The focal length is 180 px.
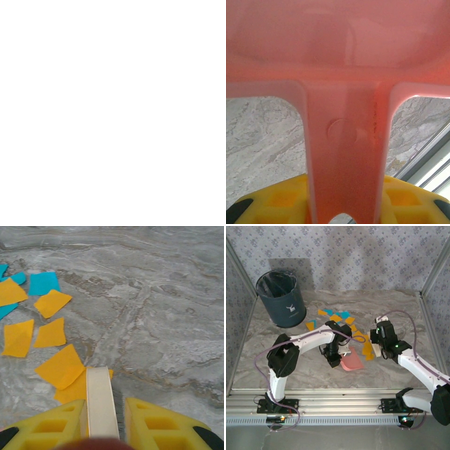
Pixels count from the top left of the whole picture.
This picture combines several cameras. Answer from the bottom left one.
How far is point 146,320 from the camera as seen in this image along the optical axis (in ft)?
0.981

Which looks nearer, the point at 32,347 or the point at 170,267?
the point at 32,347

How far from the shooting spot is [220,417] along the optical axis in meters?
0.234

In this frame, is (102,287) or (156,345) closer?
(156,345)

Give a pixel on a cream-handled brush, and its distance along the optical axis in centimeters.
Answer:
(100, 398), 15.4 centimeters

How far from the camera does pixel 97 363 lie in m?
0.265

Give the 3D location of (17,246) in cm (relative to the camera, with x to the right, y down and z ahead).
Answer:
(-20.7, -20.0, 38.5)

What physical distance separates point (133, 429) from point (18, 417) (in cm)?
22.1

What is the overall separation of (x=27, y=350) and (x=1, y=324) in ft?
0.236

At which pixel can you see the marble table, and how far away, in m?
(177, 310), 0.308 m

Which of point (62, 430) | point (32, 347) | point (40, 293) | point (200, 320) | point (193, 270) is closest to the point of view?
point (62, 430)

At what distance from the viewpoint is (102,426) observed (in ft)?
0.464

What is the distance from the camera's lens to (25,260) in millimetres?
366

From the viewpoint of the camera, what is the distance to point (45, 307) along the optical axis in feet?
1.019

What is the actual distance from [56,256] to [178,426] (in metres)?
0.392

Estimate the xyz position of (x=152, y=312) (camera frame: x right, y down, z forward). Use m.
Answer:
(0.067, -0.041, 0.306)

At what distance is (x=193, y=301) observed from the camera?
31.6 cm

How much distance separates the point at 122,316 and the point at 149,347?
69 mm

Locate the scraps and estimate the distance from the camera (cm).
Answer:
(8, 295), 32.1 cm

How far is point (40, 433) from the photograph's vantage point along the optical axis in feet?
0.195
